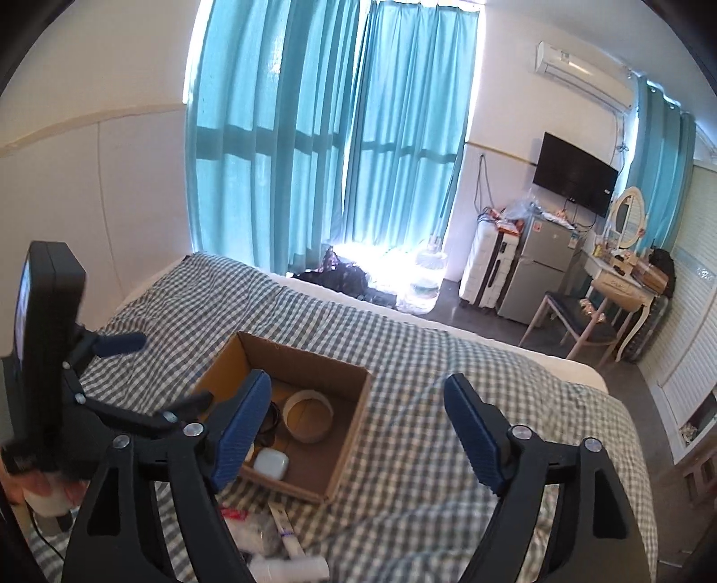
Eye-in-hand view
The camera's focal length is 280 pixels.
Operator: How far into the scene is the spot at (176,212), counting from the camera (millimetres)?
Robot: It's 769 millimetres away.
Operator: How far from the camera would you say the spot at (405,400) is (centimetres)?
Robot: The depth is 43.3 centimetres.
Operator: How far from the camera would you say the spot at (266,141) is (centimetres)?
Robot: Close to 114.1 centimetres.
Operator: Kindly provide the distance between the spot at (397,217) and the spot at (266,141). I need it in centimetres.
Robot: Looks like 142.5 centimetres.
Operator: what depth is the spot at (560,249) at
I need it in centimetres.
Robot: The depth is 151.0 centimetres.
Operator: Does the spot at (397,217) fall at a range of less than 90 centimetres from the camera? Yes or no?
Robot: no
